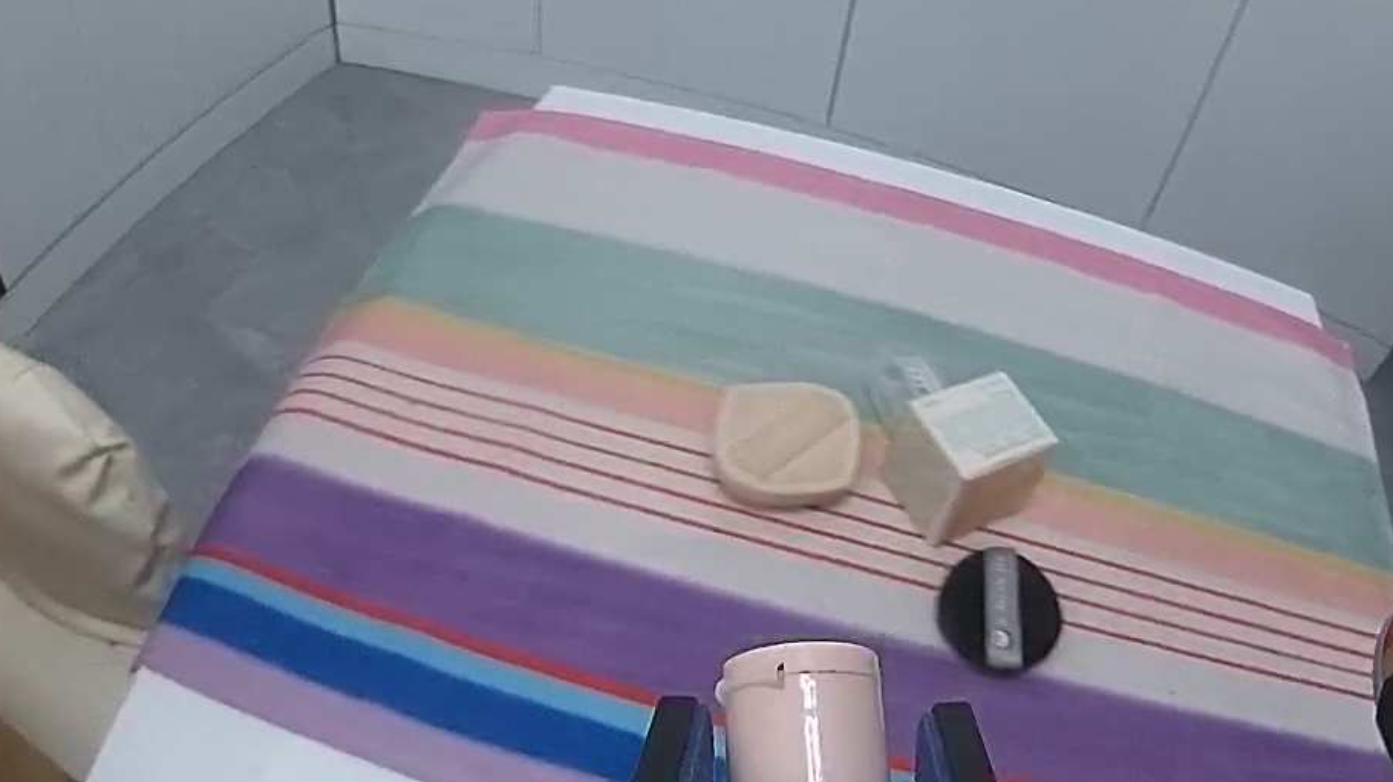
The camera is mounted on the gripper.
I'm curious how wide the beige diamond-shaped puff is. No need to be exact. -> 6 centimeters
Which is nearer to us in this shot, the striped cloth or the pink cap? -> the pink cap
